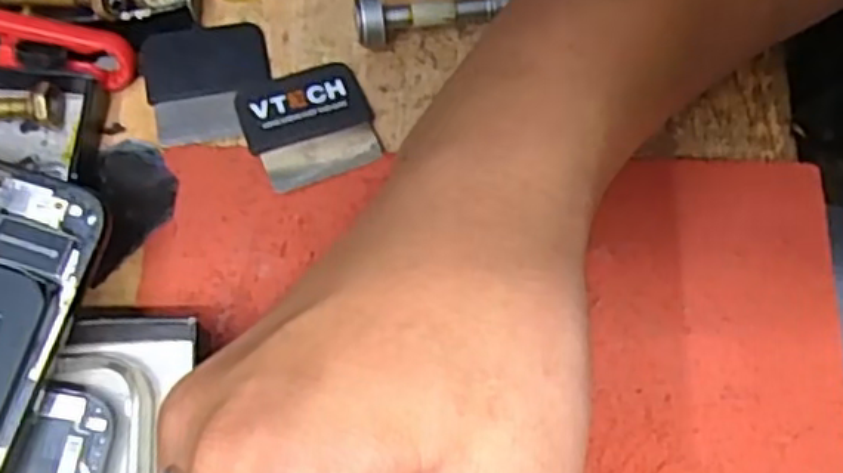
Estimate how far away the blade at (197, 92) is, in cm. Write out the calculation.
Opposite edges: (141, 72), (270, 72)
Physical size ≈ 4.2 cm
Size in pixels = 270 - 141 = 129 px
Focal length ≈ 860 px
Distance = focal length * physical size / size in pixels = 860 * 4.2 / 129 = 28.0 cm
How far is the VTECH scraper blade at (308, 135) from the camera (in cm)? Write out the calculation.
Opposite edges: (247, 147), (370, 106)
Physical size ≈ 4.1 cm
Size in pixels = sqrt((370 - 247)^2 + (147 - 106)^2) = 130 px
Distance = focal length * physical size / size in pixels = 860 * 4.1 / 130 = 27.1 cm
